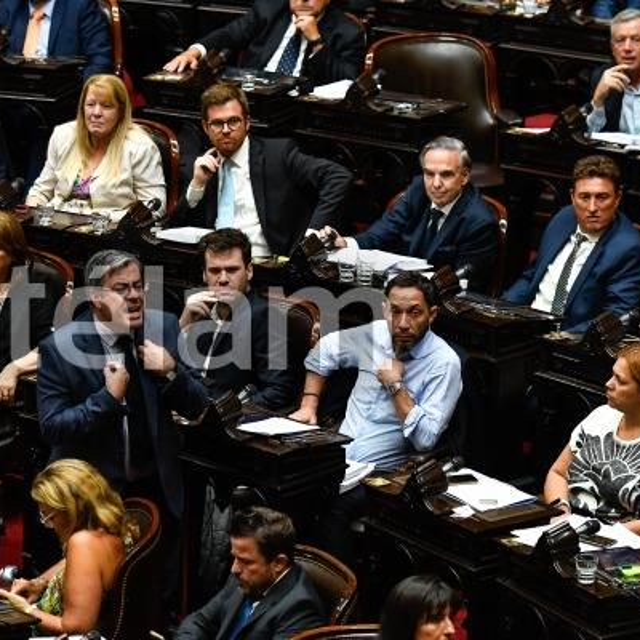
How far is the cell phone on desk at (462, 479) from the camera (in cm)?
1128.9
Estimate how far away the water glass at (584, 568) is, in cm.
1014.1
